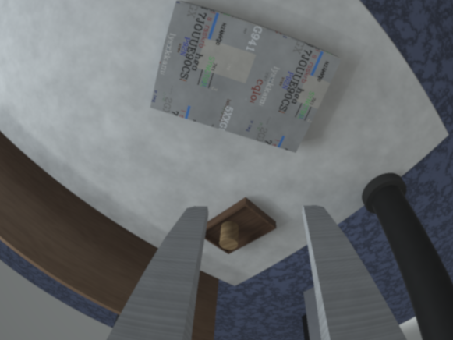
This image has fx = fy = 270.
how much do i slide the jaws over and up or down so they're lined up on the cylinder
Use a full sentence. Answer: The planar move that aligns the end effector with the cylinder is 4.4cm to the left and 30.5cm down.
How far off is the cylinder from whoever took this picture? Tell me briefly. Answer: Looking through the camera, the cylinder is about 46.8cm away.
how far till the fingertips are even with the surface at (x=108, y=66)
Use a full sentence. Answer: For the fingertips to be even with the surface at (x=108, y=66), the arm must advance 27.8cm.
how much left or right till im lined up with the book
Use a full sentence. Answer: With respect to the gripper tips, the lateral displacement of the book is 1.7cm to the left.
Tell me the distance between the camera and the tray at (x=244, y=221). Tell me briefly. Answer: The tray appears at a camera distance of 50.1cm.
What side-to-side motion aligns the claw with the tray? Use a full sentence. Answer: I need to move sideways to line up with the tray, and the move is 1.8cm to the left.
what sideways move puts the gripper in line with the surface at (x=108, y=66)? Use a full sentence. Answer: The lateral shift required before the jaws line up with the surface at (x=108, y=66) is 21.7cm to the left.
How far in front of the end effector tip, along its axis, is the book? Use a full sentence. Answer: For the fingertips to be even with the book, the arm must advance 25.7cm.
